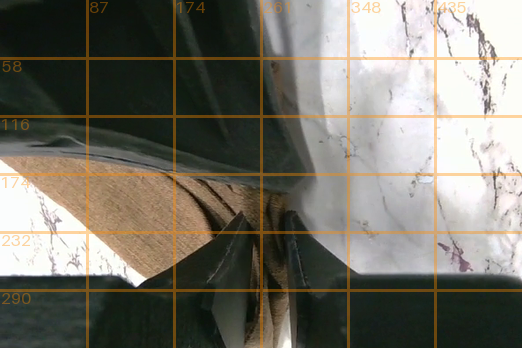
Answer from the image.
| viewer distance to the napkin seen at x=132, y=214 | 0.197 m. |
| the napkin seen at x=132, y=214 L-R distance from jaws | Left 0.080 m. |
